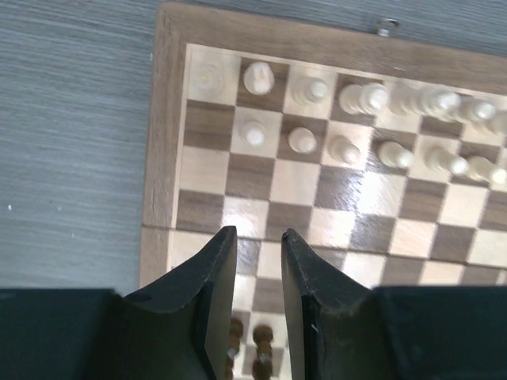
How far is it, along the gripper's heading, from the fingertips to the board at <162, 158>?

3.2 inches in the pointing direction.

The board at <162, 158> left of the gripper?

yes

